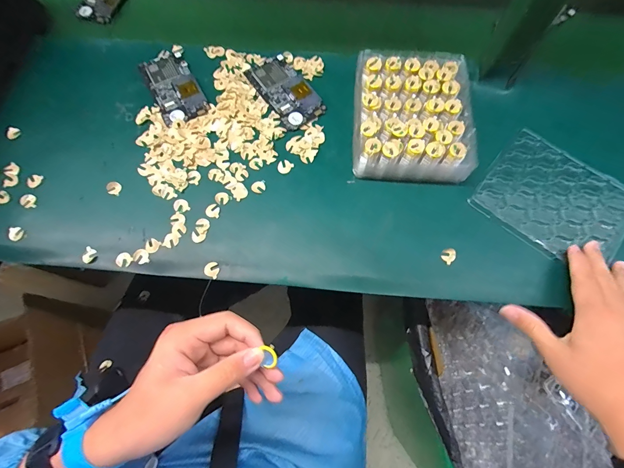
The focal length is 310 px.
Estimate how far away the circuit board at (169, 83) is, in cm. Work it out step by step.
Edges: (159, 52), (191, 119)
Actual size ≈ 10.7 cm
Apparent size = √((191 - 159)² + (119 - 52)²) = 74 px
Distance from the camera = focal length · actual size / apparent size = 310 · 10.7 / 74 = 44.8 cm
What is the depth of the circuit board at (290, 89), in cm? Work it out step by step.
Edges: (267, 59), (313, 121)
Actual size ≈ 11.1 cm
Apparent size = √((313 - 267)² + (121 - 59)²) = 77 px
Distance from the camera = focal length · actual size / apparent size = 310 · 11.1 / 77 = 44.7 cm
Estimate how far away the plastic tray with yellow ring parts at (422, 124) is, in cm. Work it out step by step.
Edges: (415, 51), (415, 181)
Actual size ≈ 17.3 cm
Apparent size = 181 - 51 = 130 px
Distance from the camera = focal length · actual size / apparent size = 310 · 17.3 / 130 = 41.3 cm
